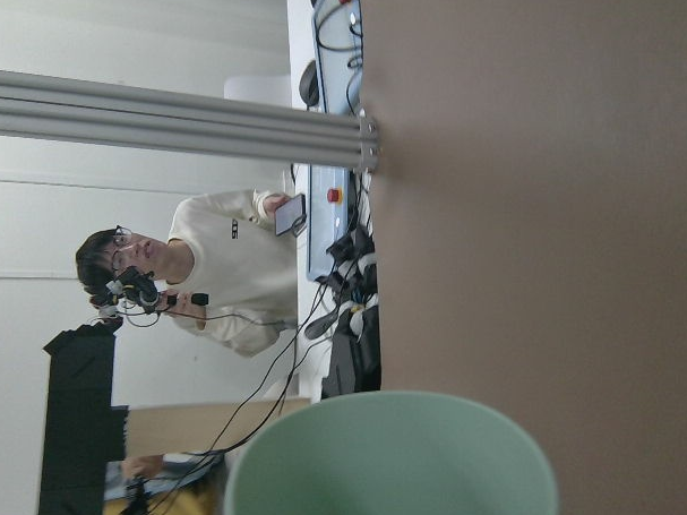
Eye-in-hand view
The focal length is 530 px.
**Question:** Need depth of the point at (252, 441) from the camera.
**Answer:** about 6.6 inches

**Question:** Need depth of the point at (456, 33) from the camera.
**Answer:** about 22.8 inches

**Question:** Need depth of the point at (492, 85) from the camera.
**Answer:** about 19.7 inches

